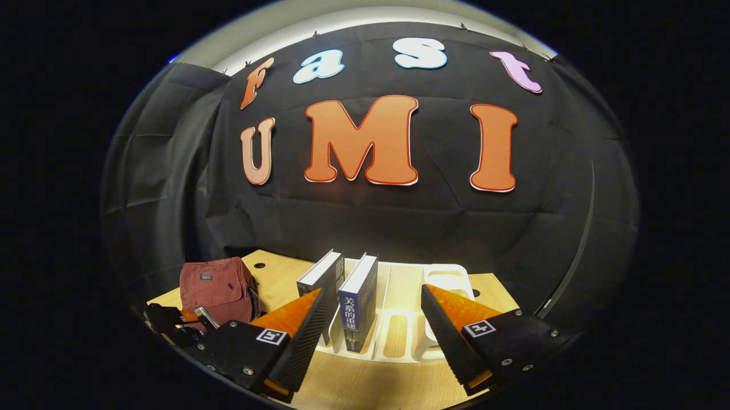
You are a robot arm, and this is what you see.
<question>Depth-wise, which is further back, the white bookshelf at (411, 324) or the grey-spined book at (319, 282)?</question>
<answer>white bookshelf</answer>
<question>Give the depth of the blue-spined book at (358, 299) relative to the camera. In m, please. Just the number.</question>
<answer>0.230</answer>
<question>How far off is point (266, 189) from whoever took this picture, in m? Just the number.</question>
<answer>0.632</answer>
<question>Camera-to-point (240, 294) range, in m? Just the number.</question>
<answer>0.366</answer>
<question>Q: distance between the white bookshelf at (411, 324) and the grey-spined book at (319, 282), in m? Just the number.</question>
<answer>0.287</answer>
<question>What's the distance from my viewpoint to point (436, 156), in m? Just the number.</question>
<answer>0.434</answer>
<question>How far is it from the blue-spined book at (358, 299) over to point (293, 123), in m? Just the number.</question>
<answer>0.598</answer>
<question>I want the one farther from the camera, point (408, 296) or point (293, 123).</question>
<answer>point (293, 123)</answer>
